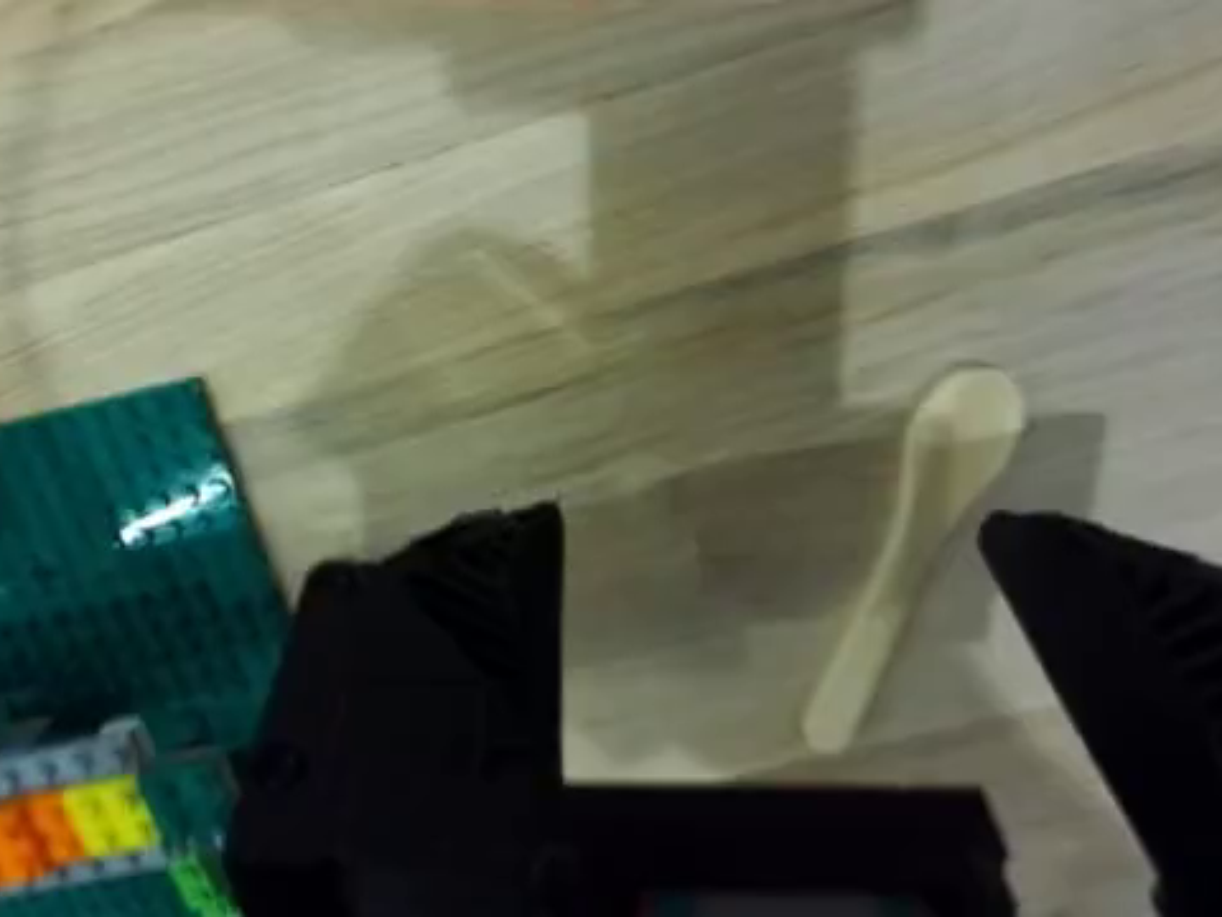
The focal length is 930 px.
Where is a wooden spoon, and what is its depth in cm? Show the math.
Location: (910, 551)
Endpoints: (821, 751), (991, 367)
Span in pixels = √((991 − 821)² + (751 − 367)²) = 420 px
Physical span ≈ 11.3 cm
Distance from the camera = focal length × physical span ÷ span in pixels = 930 × 11.3 ÷ 420 = 25.0 cm
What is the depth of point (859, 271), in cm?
21.4
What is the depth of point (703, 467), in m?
0.231
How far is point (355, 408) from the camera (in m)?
0.228
